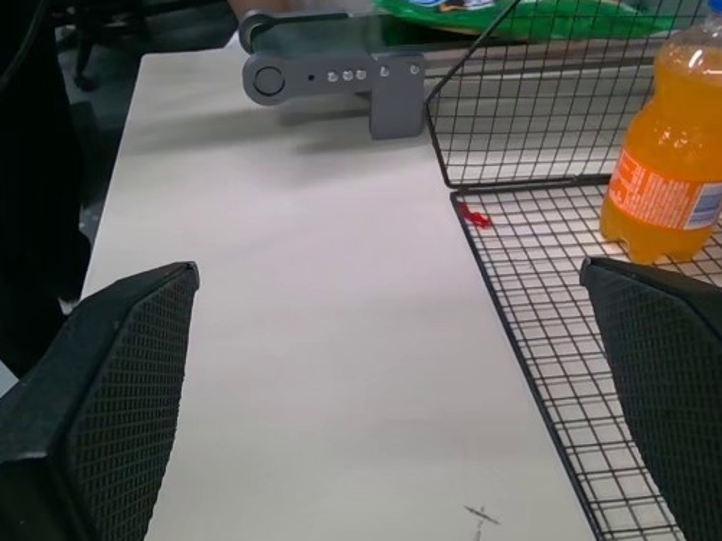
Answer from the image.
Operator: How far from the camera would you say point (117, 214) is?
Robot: 393 mm
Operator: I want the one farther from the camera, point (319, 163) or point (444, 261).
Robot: point (319, 163)
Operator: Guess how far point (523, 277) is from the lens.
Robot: 345 mm
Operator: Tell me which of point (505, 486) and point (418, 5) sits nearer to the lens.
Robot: point (505, 486)
